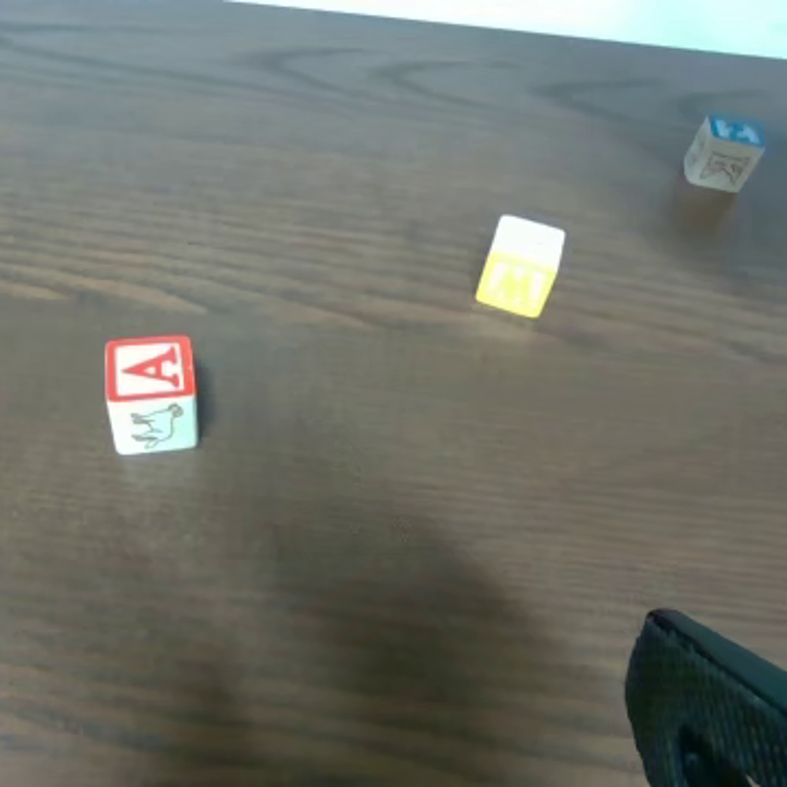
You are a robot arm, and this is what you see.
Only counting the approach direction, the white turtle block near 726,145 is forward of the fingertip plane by 35 cm.
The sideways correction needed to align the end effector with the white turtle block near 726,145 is 24 cm to the right.
